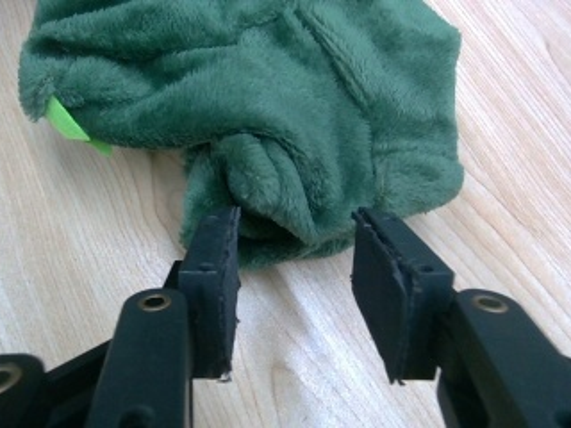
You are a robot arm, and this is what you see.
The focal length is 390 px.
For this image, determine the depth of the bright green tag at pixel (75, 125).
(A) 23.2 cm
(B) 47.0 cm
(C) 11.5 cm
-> C
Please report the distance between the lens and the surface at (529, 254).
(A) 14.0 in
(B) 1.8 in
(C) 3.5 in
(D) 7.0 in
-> D
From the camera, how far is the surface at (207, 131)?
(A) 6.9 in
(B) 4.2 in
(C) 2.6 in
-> B
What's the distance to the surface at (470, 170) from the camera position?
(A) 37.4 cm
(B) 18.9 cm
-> B
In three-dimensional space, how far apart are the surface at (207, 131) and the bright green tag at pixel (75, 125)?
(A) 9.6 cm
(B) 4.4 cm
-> B
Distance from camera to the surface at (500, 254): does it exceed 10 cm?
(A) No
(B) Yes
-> B
